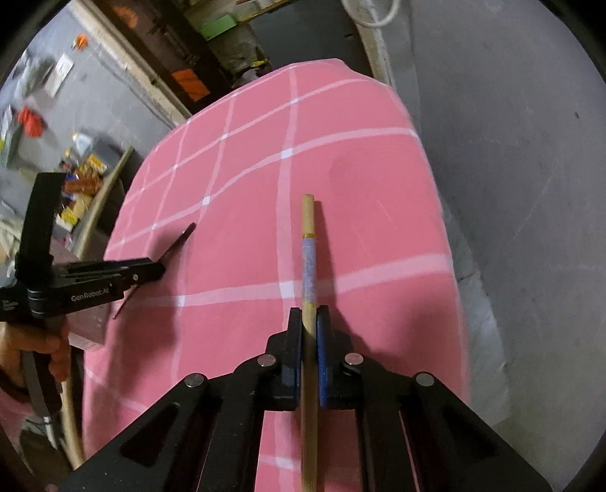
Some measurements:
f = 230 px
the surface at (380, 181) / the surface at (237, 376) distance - 13.4 cm
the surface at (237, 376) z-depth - 6.4 cm
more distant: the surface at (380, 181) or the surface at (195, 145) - the surface at (195, 145)
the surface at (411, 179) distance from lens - 13.2 cm
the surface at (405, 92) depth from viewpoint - 64.2 cm
